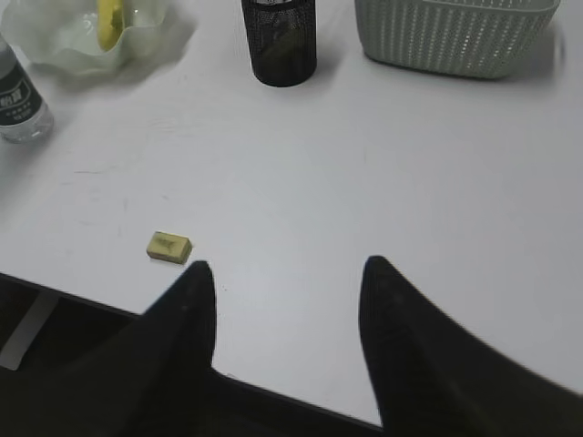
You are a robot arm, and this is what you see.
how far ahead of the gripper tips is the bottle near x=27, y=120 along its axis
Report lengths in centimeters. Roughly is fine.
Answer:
Roughly 36 cm
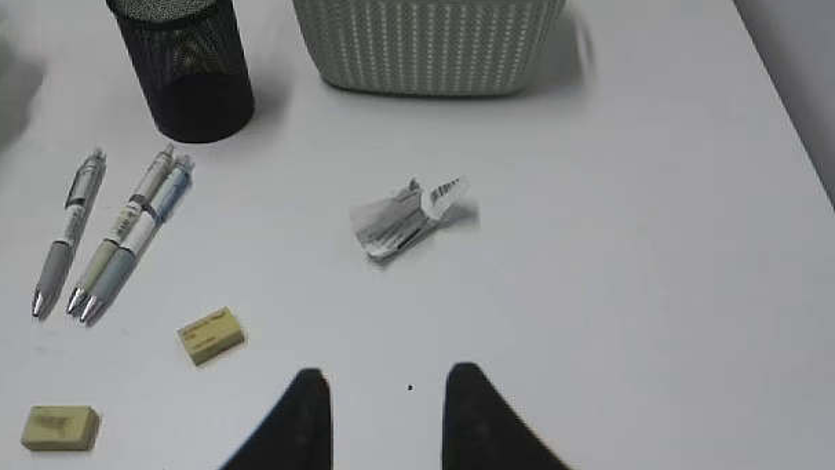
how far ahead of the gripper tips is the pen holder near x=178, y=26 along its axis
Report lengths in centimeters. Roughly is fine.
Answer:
Roughly 35 cm
